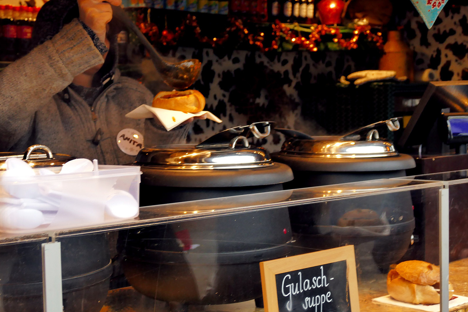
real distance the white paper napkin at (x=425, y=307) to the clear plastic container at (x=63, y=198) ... 0.86 metres.
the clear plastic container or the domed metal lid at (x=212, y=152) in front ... The clear plastic container.
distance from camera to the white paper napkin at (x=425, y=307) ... 1.68 metres.
